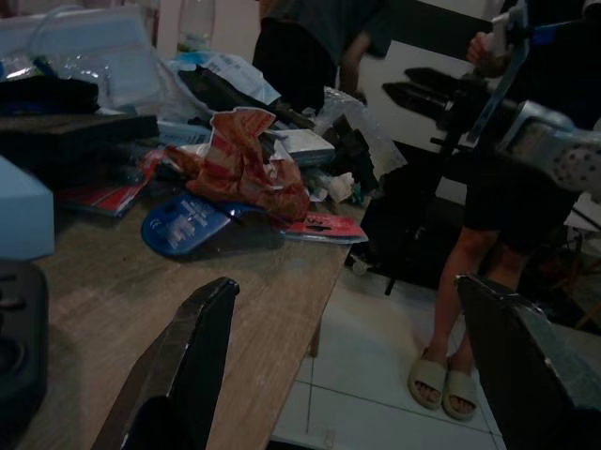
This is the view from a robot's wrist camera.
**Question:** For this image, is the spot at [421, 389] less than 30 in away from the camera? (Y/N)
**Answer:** N

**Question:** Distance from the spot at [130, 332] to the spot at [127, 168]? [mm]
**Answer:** 186 mm

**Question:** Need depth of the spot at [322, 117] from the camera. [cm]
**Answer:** 59.1 cm

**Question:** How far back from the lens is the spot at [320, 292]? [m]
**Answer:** 0.317 m

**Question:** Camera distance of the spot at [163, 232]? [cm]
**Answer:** 29.5 cm

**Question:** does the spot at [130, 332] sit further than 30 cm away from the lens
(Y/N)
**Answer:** N

